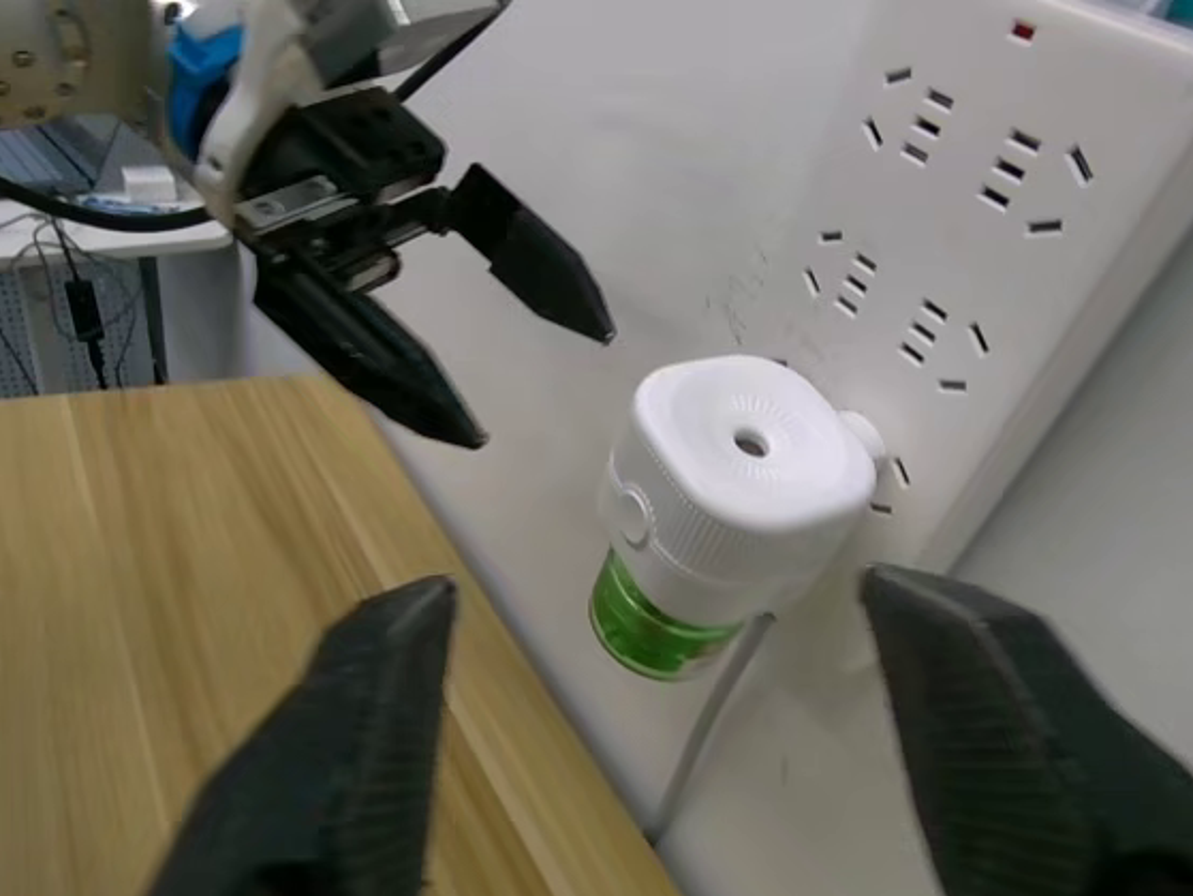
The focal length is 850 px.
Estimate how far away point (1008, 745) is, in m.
0.070
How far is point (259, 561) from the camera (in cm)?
49.3
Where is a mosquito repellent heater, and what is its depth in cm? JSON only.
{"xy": [736, 486], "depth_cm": 18.5}
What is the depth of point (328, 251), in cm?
24.3
